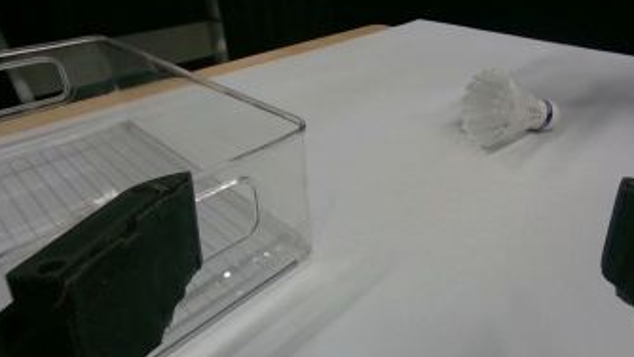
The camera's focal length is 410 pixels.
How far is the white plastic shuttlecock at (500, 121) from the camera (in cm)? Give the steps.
Real span ≈ 5.1 cm
Edge pixels: (486, 146), (521, 89)
Apparent span = √((521 − 486)² + (146 − 89)²) = 67 px
Depth = focal length × real span / apparent span = 410 × 5.1 / 67 = 31.2 cm
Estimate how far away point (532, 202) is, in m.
0.273
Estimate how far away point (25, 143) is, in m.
0.339
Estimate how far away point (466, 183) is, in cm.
29.1
